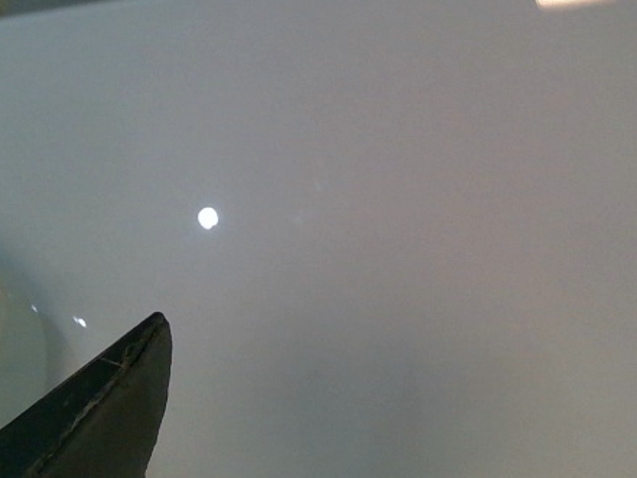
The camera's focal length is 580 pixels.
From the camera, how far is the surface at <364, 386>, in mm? 431 mm
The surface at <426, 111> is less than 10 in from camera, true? No
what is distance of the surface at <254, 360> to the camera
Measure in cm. 45.3 cm
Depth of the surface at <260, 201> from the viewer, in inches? 20.8 in
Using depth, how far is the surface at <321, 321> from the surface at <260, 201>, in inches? 5.2 in
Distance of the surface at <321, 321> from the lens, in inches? 18.1 in
